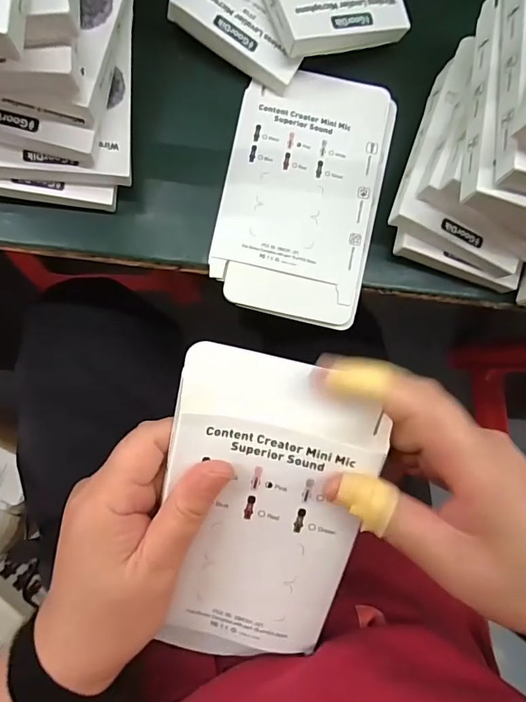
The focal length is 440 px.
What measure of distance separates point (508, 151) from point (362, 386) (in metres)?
0.171

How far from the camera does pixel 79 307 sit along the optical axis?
0.489 metres

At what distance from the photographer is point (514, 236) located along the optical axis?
315 millimetres

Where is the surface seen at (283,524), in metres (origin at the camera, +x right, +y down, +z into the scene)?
(0.010, 0.090, 0.229)

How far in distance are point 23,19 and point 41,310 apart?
304 millimetres

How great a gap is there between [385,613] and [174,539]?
180 mm

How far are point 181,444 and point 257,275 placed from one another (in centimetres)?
16.6

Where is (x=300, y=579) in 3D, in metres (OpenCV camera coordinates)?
(0.020, 0.123, 0.238)

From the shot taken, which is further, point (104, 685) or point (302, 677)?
point (302, 677)

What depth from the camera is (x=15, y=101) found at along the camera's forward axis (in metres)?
0.279

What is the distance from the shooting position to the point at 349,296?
34.4cm

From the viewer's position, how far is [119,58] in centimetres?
31.2

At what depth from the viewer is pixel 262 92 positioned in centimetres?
35.3

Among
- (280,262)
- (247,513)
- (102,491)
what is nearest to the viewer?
(102,491)

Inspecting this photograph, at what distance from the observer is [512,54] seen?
10.49 inches

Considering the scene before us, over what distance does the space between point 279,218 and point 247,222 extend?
0.082ft

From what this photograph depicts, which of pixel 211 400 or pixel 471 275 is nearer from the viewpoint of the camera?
pixel 211 400

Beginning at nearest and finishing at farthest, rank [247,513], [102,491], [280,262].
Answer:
[102,491]
[247,513]
[280,262]

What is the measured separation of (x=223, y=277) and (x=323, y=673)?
25.8 centimetres

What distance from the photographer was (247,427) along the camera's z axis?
217mm

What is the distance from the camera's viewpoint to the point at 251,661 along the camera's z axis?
261 millimetres

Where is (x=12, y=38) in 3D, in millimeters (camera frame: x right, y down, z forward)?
(-116, -144, 204)

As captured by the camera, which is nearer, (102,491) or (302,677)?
(102,491)
